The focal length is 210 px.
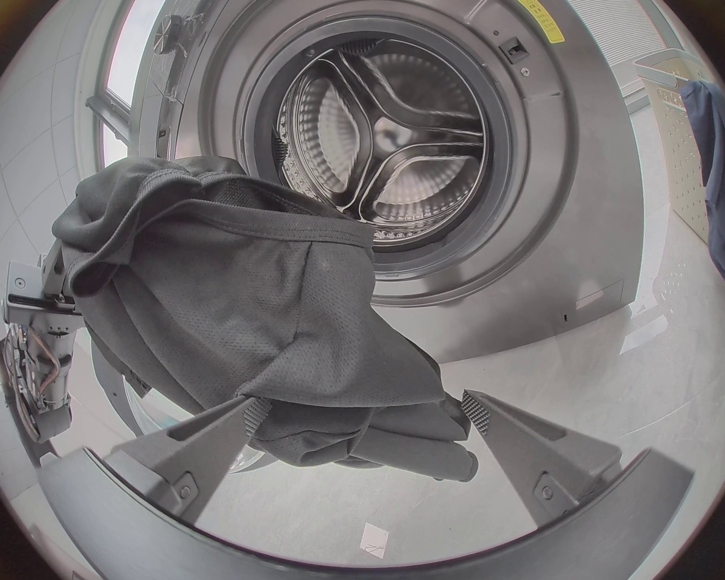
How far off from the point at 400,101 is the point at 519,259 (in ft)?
1.26

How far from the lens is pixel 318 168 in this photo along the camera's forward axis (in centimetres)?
49.9

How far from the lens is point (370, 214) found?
574 mm

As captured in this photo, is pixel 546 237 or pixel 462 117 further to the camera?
pixel 462 117

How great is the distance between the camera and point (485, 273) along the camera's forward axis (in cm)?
27.3

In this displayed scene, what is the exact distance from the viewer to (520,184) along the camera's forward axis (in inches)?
6.74

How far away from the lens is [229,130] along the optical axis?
0.19 meters

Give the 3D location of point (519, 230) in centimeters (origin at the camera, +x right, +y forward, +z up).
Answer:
(19.4, 21.1, 7.4)

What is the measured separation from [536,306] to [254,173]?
0.47 m

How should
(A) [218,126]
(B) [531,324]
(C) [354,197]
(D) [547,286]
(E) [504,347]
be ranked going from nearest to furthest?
(A) [218,126], (D) [547,286], (B) [531,324], (E) [504,347], (C) [354,197]

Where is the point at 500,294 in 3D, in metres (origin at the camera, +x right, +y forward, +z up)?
(0.212, 0.282, -0.007)

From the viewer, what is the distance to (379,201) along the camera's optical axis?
1.757 ft

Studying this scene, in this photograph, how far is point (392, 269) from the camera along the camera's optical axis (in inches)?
12.02

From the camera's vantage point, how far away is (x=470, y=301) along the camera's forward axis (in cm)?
31.2

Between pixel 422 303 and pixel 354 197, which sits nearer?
pixel 422 303

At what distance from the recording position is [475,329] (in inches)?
14.22

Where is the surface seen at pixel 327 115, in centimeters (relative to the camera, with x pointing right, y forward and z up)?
(-8.3, 39.4, 41.5)

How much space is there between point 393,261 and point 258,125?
10.19 inches

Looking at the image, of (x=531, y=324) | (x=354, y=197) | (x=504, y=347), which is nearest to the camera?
(x=531, y=324)

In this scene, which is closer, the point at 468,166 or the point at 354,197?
the point at 468,166

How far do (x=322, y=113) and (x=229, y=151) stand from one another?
0.31 meters

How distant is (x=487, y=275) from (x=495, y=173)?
14.7 cm

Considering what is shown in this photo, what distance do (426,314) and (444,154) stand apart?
0.36 meters
